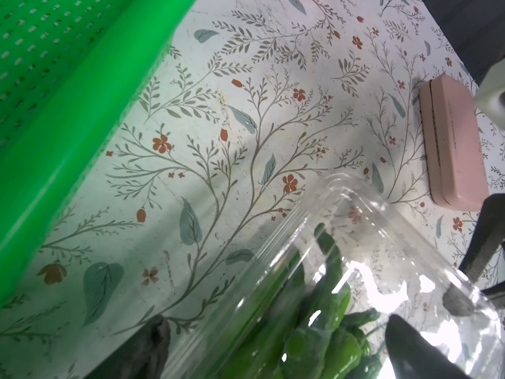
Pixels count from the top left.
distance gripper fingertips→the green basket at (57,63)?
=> approximately 8.0 inches
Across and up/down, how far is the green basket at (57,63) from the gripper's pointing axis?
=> 5.7 inches left / 3.8 inches up
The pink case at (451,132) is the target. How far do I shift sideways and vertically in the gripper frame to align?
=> 8.3 inches right / 1.4 inches up
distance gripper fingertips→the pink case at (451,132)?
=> approximately 11.8 inches
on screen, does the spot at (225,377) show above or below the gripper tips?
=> below
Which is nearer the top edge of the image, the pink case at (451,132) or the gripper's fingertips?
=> the pink case at (451,132)
